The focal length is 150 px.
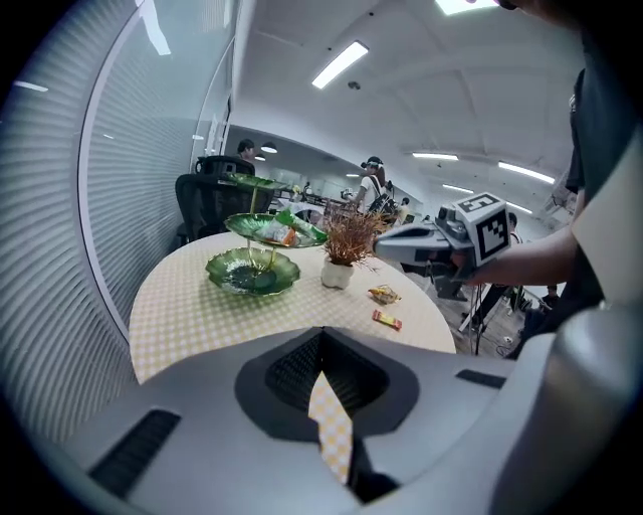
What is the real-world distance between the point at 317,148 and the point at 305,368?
423.4cm

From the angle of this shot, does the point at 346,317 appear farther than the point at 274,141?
No

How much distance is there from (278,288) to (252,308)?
77mm

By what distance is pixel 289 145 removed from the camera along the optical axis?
11.626 ft

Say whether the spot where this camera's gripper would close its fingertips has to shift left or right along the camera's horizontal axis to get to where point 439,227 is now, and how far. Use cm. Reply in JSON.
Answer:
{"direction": "right", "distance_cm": 17.6}

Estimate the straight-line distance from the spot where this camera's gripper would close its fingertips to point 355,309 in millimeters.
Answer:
318

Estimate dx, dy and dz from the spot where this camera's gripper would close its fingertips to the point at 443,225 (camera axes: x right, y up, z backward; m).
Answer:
(0.179, 0.098, -0.083)

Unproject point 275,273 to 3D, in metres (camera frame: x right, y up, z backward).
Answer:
(-0.136, -0.054, -0.444)

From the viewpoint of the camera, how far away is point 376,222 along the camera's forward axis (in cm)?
36.9

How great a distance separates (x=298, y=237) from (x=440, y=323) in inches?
20.42

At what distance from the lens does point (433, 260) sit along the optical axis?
18.5 cm

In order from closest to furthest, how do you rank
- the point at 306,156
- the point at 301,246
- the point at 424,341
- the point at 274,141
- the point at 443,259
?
the point at 443,259
the point at 301,246
the point at 424,341
the point at 274,141
the point at 306,156

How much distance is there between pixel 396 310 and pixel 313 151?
4455mm

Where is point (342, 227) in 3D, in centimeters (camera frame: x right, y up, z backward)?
(5.3, 6.8, -37.5)

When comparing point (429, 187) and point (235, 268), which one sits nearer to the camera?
point (235, 268)

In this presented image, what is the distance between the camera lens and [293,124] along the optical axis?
2789 millimetres

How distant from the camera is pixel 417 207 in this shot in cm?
507.5

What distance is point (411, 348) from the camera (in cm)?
6.6

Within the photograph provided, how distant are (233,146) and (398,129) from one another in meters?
4.011

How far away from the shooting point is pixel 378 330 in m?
0.340

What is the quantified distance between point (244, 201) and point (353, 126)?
4085 millimetres

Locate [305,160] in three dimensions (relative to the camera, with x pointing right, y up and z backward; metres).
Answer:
(-0.432, 2.704, -3.918)

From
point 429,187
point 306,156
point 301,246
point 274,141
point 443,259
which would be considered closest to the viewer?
point 443,259

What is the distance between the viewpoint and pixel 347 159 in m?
3.748

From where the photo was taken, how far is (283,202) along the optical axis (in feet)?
9.318

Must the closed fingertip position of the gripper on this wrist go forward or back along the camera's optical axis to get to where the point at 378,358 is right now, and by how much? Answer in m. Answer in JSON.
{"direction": "back", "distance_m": 0.047}

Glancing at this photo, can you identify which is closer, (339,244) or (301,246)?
(301,246)
